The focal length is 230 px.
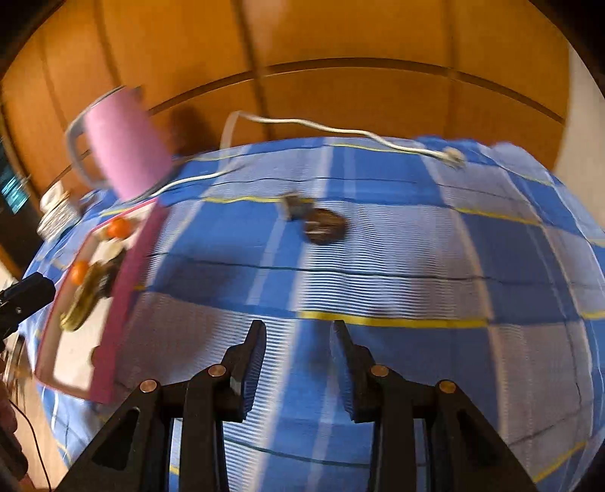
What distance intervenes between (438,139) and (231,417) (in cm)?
53.2

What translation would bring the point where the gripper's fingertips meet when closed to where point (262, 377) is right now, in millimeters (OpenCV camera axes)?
(-26, 45, 22)

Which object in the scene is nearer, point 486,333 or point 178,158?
point 486,333

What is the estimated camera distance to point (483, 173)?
281 mm

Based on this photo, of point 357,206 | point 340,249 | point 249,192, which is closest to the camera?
point 340,249

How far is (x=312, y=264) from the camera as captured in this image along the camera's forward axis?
21.7 cm

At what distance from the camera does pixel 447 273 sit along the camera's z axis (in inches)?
7.29

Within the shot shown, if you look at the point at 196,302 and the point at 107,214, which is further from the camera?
the point at 107,214

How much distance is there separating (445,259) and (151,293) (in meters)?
0.31

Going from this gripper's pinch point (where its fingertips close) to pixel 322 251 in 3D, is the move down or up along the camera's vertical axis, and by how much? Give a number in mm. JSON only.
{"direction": "up", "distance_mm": 49}

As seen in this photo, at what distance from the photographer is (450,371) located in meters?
0.13

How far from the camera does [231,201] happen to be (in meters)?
0.30

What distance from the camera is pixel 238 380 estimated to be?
72 mm

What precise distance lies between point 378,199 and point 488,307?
0.18 metres

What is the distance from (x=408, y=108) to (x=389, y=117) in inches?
1.76

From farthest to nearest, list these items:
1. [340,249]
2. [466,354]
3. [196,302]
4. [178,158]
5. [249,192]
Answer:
[178,158] > [249,192] > [340,249] > [196,302] > [466,354]

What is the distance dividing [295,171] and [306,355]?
27.0cm

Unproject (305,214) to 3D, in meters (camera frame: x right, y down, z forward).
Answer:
(0.008, -0.051, 0.233)

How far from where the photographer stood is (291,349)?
0.17m

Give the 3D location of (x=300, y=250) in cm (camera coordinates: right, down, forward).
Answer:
(0.3, -1.4, 23.0)

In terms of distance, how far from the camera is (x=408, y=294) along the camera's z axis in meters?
0.18

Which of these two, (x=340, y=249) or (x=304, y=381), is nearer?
(x=304, y=381)

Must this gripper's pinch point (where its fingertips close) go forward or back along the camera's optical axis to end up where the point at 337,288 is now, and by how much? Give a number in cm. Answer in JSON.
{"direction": "forward", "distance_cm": 6.6}

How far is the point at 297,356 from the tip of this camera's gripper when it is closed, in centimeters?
4.4

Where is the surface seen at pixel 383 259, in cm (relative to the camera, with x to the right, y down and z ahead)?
(8.1, -0.5, 20.8)

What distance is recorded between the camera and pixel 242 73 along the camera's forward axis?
1.116ft

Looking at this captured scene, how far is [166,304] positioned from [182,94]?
1.554 feet
